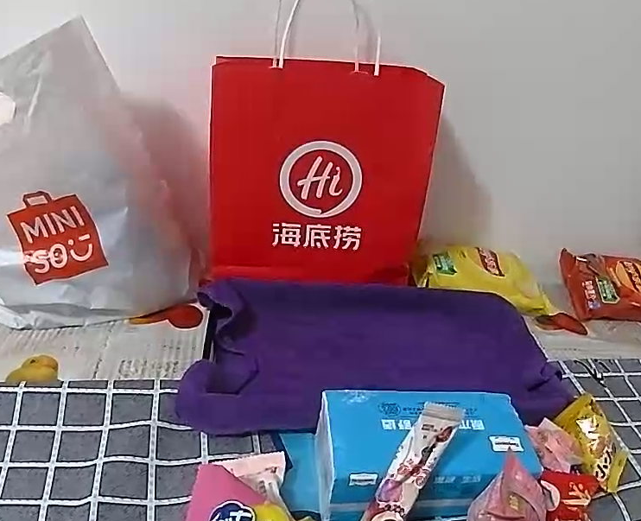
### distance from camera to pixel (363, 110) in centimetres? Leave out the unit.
51.8

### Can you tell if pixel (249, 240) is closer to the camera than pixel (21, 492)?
Nope.

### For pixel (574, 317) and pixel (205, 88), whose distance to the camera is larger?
pixel (574, 317)

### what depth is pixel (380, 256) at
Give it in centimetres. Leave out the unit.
59.2

